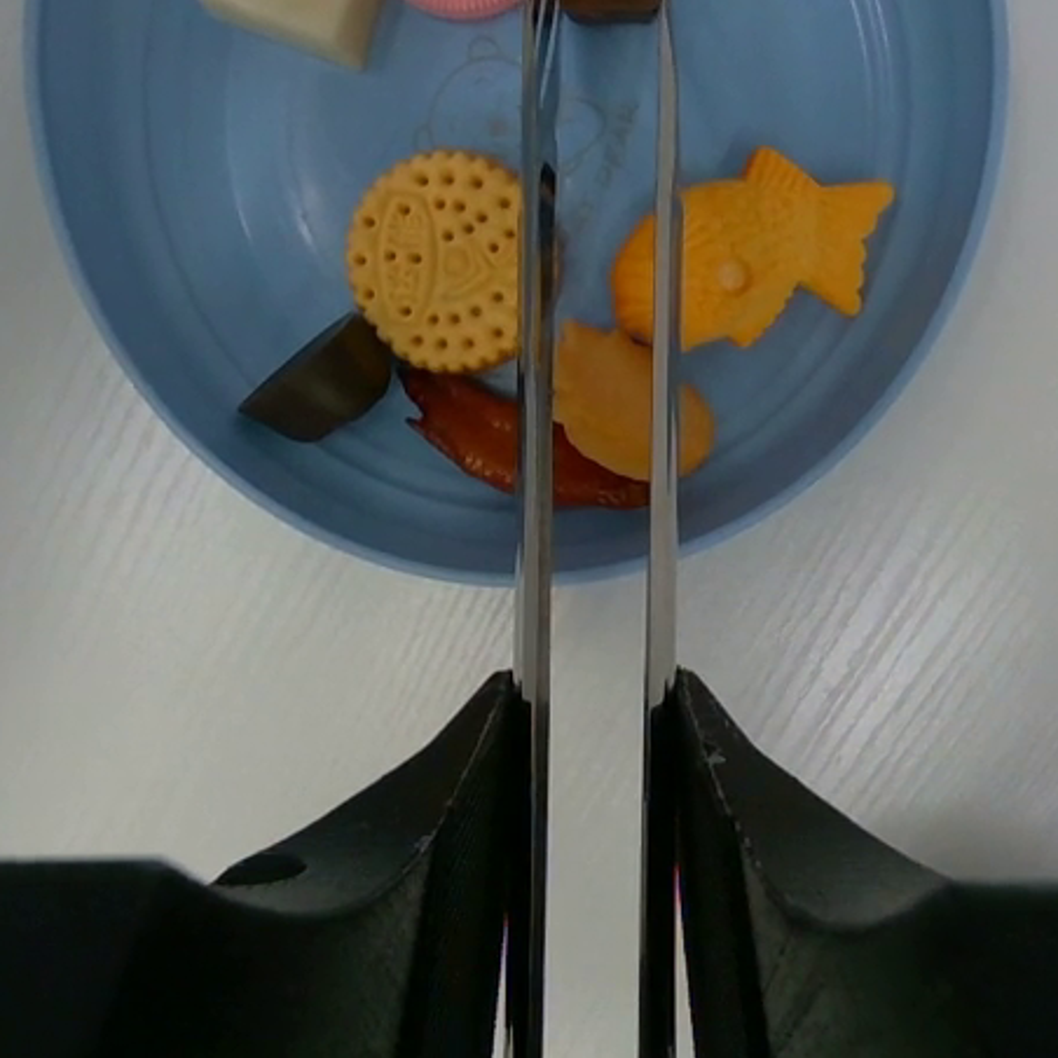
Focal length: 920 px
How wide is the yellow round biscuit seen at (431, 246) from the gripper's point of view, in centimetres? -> 3.8cm
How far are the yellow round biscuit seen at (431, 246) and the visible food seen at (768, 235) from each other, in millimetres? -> 73mm
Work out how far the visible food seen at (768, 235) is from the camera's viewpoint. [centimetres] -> 19.4cm
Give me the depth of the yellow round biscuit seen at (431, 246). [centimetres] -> 20.1cm
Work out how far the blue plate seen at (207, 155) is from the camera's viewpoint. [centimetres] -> 20.7cm
